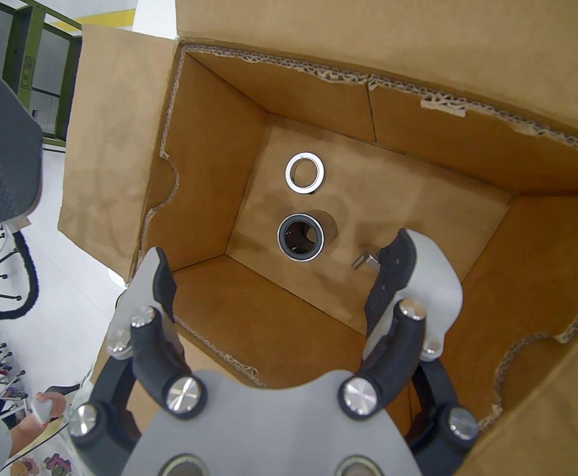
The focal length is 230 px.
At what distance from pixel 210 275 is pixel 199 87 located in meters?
0.210

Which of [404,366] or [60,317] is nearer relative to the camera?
[404,366]

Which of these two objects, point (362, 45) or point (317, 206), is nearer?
point (362, 45)

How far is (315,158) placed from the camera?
10.92 inches

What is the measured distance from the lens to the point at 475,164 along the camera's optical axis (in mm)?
185

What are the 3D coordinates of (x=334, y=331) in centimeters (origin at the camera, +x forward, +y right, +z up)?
(28.8, 5.4, -11.8)

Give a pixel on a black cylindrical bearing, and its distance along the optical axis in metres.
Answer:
(300, 238), 0.275 metres

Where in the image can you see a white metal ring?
(305,173)

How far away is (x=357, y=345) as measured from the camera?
27.9 cm

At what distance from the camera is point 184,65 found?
0.173 m

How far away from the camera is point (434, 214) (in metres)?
0.250

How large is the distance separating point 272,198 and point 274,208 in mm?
13

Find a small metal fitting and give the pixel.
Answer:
(373,262)

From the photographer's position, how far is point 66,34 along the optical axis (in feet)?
3.481

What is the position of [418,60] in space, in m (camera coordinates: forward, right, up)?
(0.105, 0.061, 0.084)

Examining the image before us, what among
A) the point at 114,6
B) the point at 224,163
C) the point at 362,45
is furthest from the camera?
the point at 114,6

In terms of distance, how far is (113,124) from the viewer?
0.195 metres

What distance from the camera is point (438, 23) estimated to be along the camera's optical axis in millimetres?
94

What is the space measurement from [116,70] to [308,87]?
168 millimetres

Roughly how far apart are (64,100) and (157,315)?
1874 mm
